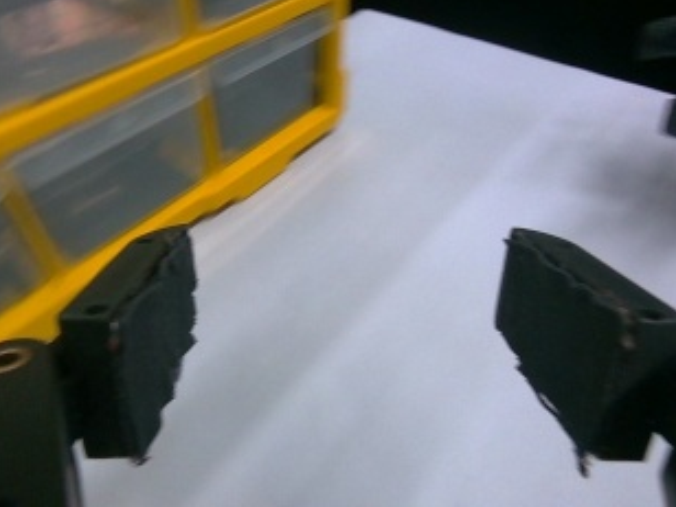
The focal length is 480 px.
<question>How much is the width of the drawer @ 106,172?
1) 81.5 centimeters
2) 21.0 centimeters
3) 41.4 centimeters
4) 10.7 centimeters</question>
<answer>4) 10.7 centimeters</answer>
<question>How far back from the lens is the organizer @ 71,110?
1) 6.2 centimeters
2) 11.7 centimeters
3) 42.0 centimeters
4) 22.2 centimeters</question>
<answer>4) 22.2 centimeters</answer>
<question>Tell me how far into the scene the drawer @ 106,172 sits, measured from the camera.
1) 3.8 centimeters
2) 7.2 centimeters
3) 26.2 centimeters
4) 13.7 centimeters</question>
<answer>3) 26.2 centimeters</answer>
